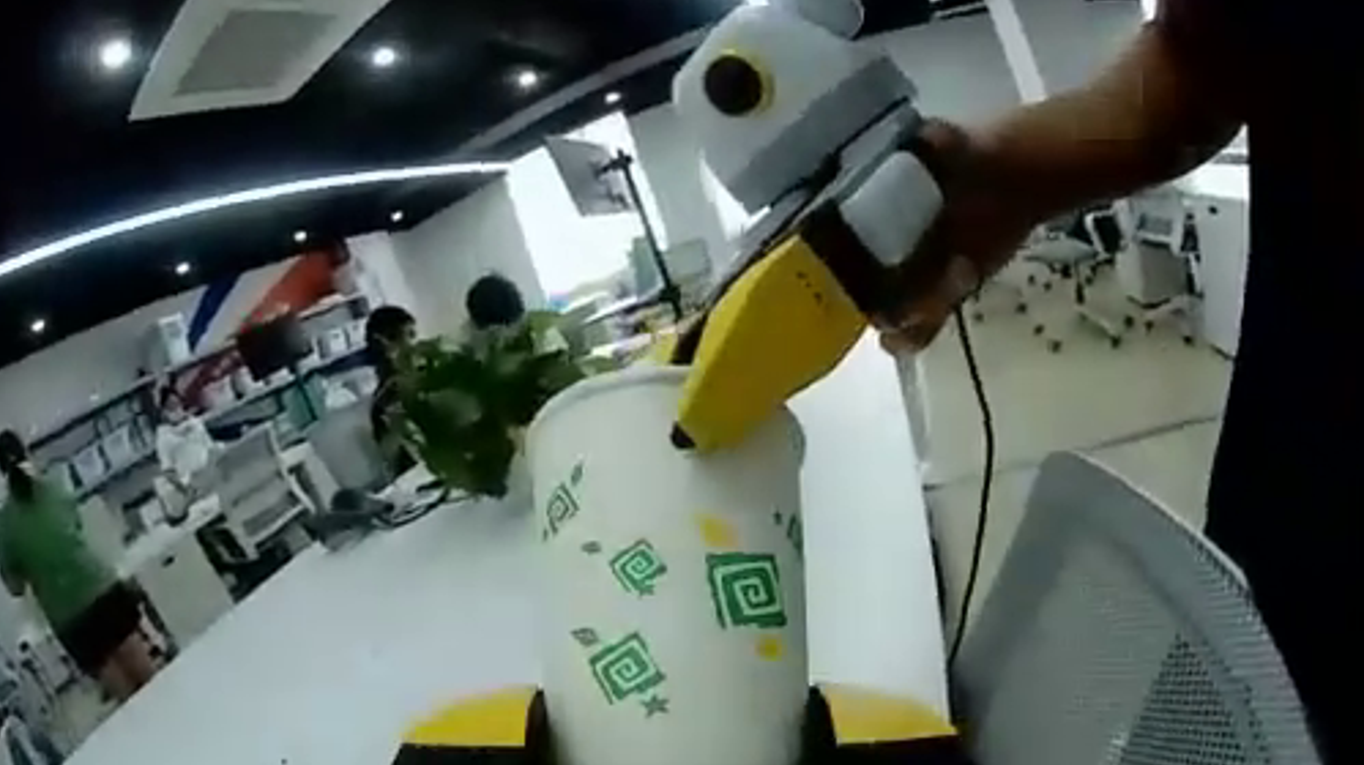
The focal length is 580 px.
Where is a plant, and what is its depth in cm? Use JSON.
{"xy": [471, 394], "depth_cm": 77.4}
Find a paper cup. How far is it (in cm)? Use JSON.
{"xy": [671, 550], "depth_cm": 9.8}
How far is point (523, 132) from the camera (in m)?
5.372
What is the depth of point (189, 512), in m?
2.315
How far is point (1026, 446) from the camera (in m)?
1.979
